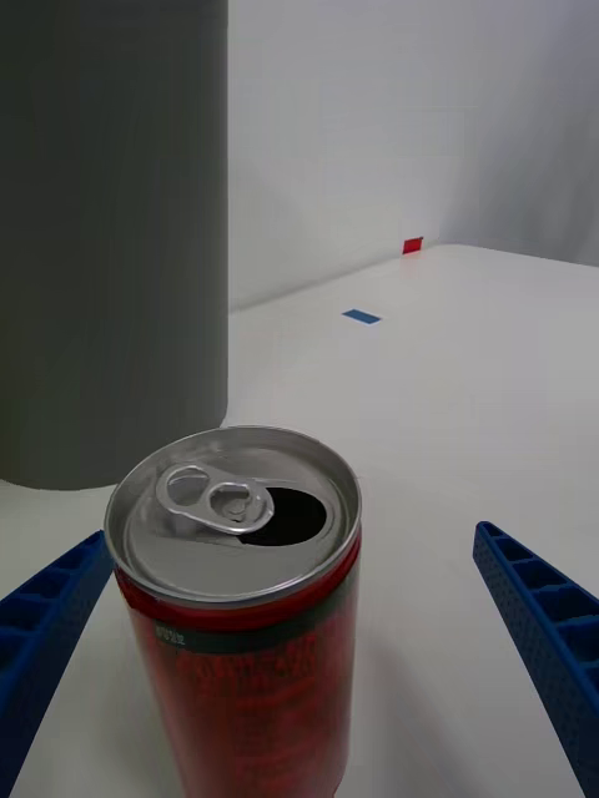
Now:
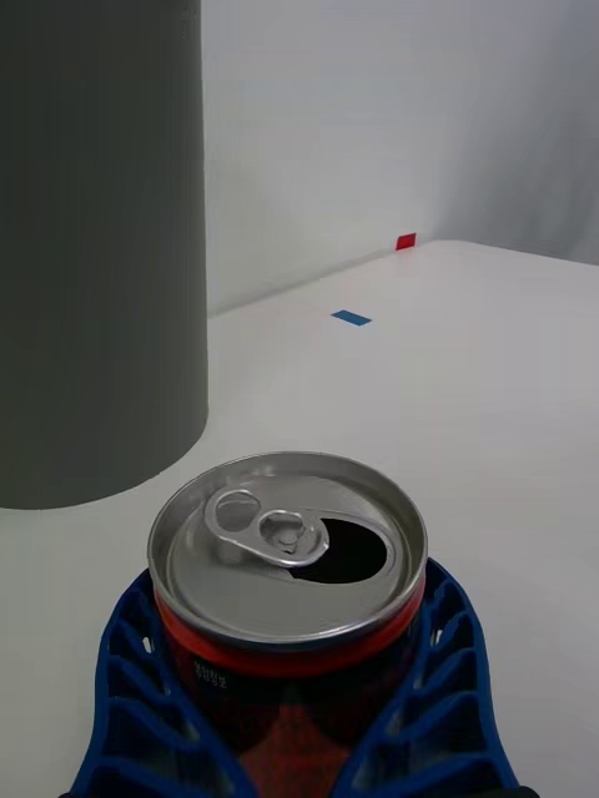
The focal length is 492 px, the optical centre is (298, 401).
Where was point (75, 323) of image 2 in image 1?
[116, 310]
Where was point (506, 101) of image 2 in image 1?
[509, 110]
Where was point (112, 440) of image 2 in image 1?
[144, 422]
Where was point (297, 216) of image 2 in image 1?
[309, 219]
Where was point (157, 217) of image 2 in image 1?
[192, 214]
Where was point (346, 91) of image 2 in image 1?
[356, 100]
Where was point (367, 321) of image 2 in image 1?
[376, 319]
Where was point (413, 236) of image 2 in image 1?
[420, 239]
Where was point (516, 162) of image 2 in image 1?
[519, 169]
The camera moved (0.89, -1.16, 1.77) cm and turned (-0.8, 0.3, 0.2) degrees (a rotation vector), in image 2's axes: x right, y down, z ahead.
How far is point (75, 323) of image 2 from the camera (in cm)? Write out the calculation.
Match in image 1: (116, 310)
Lens distortion: small
With the camera's turn undone = (116, 310) rotated by (0.8, -0.3, -0.2) degrees = (112, 303)
Disparity in x = 112 − 75 = 37 px
Pixels from centre = 112 − 298 = -186 px
Depth = (focal length × move right − pixels from centre × move ahead) ÷ disparity = (492 × 0.89 − (-186) × 1.77) ÷ 37 = (437.88 − (-329.22)) ÷ 37 = 767.1 ÷ 37 = 20.7 cm
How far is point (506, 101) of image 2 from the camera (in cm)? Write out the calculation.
Match in image 1: (509, 110)
Lens distortion: small
With the camera's turn undone = (509, 110) rotated by (0.8, -0.3, -0.2) degrees = (507, 101)
Disparity in x = 507 − 506 = 1 px, too small to triangulate
Depth by eye ≈ 68.3 cm
